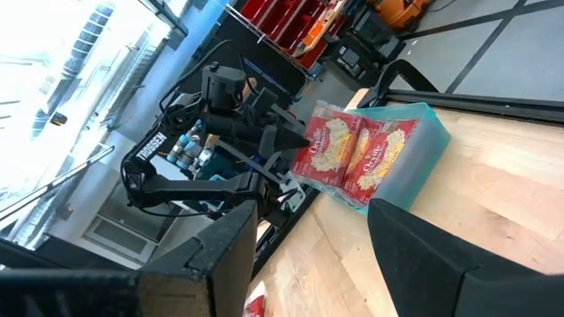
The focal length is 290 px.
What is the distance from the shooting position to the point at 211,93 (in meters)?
0.524

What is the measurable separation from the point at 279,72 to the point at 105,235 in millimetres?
3758

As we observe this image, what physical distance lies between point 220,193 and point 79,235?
5014 mm

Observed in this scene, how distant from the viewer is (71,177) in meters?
4.248

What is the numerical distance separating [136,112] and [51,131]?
3.749 feet

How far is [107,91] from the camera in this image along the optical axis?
162.17 inches

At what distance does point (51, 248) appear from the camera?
2.722 m

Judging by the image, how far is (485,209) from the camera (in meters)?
0.324

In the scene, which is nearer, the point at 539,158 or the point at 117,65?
the point at 539,158

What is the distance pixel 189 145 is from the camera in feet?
8.580

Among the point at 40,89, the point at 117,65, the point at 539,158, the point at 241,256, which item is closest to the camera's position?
the point at 241,256

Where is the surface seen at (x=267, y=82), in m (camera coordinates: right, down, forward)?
(-0.214, -1.096, 4.231)

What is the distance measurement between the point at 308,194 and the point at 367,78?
7.723ft

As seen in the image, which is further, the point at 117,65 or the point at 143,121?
the point at 143,121

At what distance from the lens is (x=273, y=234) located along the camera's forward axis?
0.701 m

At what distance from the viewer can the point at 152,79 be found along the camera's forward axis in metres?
4.494

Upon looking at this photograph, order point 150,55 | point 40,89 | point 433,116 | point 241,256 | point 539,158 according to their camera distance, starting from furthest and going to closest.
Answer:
1. point 150,55
2. point 40,89
3. point 433,116
4. point 539,158
5. point 241,256

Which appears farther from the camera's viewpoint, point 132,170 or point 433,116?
point 132,170

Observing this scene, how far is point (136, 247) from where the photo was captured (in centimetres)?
475.0

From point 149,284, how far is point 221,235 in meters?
0.038

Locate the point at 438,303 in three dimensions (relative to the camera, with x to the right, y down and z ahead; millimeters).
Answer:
(35, 33, 65)

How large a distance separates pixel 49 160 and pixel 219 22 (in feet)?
9.808

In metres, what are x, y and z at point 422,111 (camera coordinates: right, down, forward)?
(0.203, -0.068, 0.421)
